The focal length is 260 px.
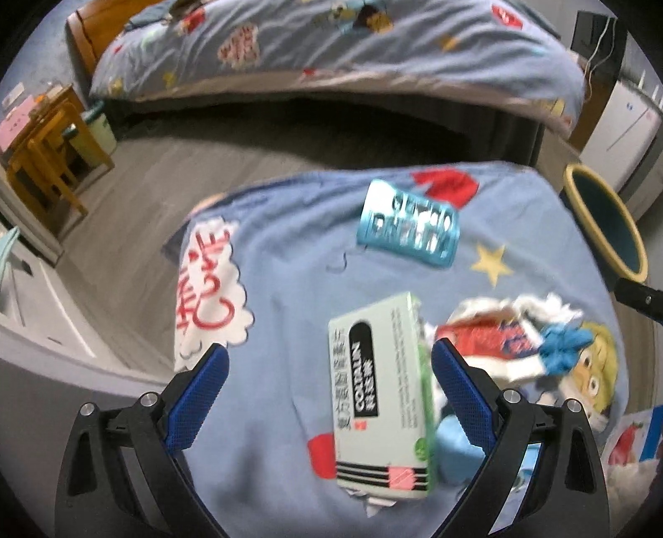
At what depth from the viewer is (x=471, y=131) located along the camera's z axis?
46.5 centimetres

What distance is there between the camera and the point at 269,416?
0.16 meters

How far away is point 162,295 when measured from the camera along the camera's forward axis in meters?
0.47

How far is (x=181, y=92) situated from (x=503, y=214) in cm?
99.6

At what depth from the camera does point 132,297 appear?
0.47 metres

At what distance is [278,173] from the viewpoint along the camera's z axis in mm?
627

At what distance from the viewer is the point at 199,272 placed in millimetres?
219

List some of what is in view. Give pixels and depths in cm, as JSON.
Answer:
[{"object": "box", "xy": [381, 393], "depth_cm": 13.8}, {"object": "blister pack", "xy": [408, 230], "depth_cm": 23.2}]

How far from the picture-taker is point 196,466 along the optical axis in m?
0.14

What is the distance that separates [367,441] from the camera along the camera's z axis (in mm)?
130

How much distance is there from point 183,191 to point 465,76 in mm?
741

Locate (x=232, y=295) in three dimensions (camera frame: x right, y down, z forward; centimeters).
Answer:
(-8.4, 2.2, 20.8)

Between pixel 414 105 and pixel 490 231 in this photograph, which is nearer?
pixel 490 231

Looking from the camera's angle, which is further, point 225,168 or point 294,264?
point 225,168

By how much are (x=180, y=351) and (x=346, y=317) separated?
0.464ft

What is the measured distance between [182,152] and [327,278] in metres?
0.83

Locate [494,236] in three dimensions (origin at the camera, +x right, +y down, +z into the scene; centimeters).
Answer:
(17.9, -3.6, 24.1)

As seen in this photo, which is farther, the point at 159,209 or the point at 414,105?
the point at 159,209
